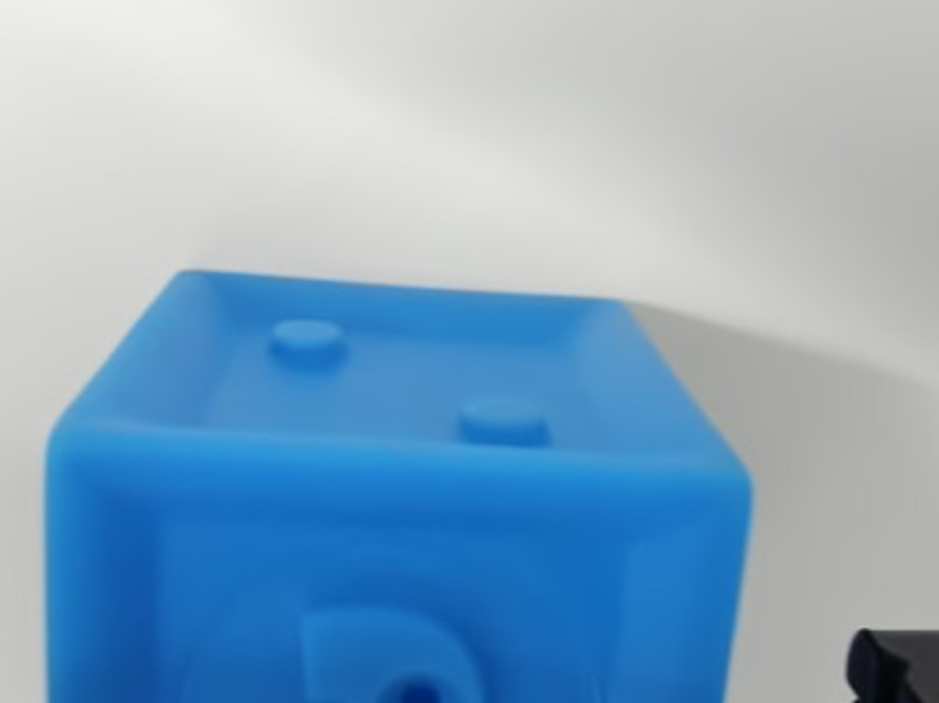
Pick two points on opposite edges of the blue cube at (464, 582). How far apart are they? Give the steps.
Real span: about 5.5 cm
Endpoints: (48, 582), (738, 582)
Apparent span = 738 - 48 = 690 px
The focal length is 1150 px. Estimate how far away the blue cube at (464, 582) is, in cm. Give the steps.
Distance from the camera = focal length * real span / apparent span = 1150 * 5.5 / 690 = 9.2 cm
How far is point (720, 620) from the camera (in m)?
0.094
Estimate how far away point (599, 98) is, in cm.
13.2
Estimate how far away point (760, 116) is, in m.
0.133
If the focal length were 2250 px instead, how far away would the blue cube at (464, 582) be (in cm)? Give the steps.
Distance from the camera = focal length * real span / apparent span = 2250 * 5.5 / 690 = 17.9 cm
